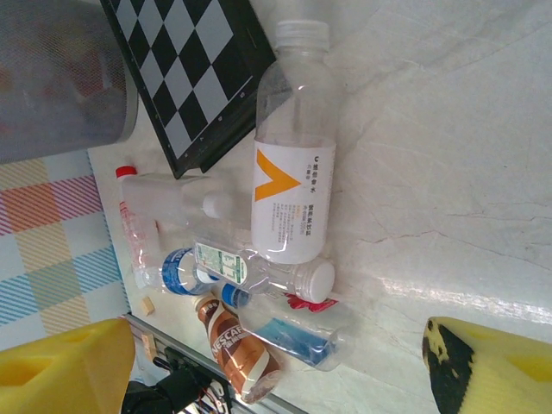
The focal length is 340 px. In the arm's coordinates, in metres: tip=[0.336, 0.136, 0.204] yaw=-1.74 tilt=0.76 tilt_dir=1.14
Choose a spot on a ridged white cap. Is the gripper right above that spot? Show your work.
Ridged white cap: pixel (307, 34)
Spot straight below the gripper: (468, 199)
Offset right in the image ≈ -0.106 m
Offset up in the image ≈ 0.111 m
Image right, in the arm's axes = (cos(yaw), sin(yaw)) = (cos(-1.74), sin(-1.74)) = (-0.168, -0.986)
Image up, in the arm's axes = (-sin(yaw), cos(yaw)) = (0.986, -0.168)
Move = offset right * image right + offset up * image up = -0.106 * (-0.168, -0.986) + 0.111 * (0.986, -0.168) = (0.127, 0.086) m
Goal = tip + move = (0.336, 0.136) + (0.127, 0.086) = (0.463, 0.222) m
Distance to move = sqrt(0.127^2 + 0.086^2) = 0.153 m
Lined up (within 0.02 m)? 0.153 >= 0.02, so no
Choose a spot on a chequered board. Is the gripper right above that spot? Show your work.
Chequered board: pixel (186, 55)
Spot straight below the gripper: (468, 199)
Offset right in the image ≈ -0.257 m
Offset up in the image ≈ 0.113 m
Image right, in the arm's axes = (cos(yaw), sin(yaw)) = (cos(-1.74), sin(-1.74)) = (-0.168, -0.986)
Image up, in the arm's axes = (-sin(yaw), cos(yaw)) = (0.986, -0.168)
Move = offset right * image right + offset up * image up = -0.257 * (-0.168, -0.986) + 0.113 * (0.986, -0.168) = (0.155, 0.234) m
Goal = tip + move = (0.336, 0.136) + (0.155, 0.234) = (0.491, 0.370) m
Distance to move = sqrt(0.155^2 + 0.234^2) = 0.281 m
Lined up (within 0.02 m)? 0.281 >= 0.02, so no
